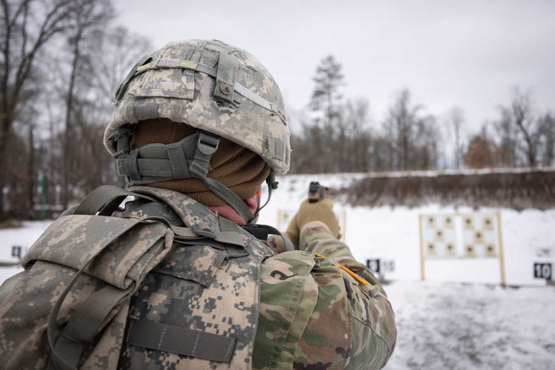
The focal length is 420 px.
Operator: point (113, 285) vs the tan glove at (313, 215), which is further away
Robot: The tan glove at (313, 215)
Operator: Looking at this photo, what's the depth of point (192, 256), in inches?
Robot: 19.6 inches
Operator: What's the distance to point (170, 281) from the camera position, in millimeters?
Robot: 486 millimeters
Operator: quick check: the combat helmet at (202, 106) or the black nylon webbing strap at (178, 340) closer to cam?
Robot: The black nylon webbing strap
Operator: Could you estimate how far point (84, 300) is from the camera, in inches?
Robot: 17.3 inches
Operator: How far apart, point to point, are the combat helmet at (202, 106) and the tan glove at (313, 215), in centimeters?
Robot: 42.1 centimeters
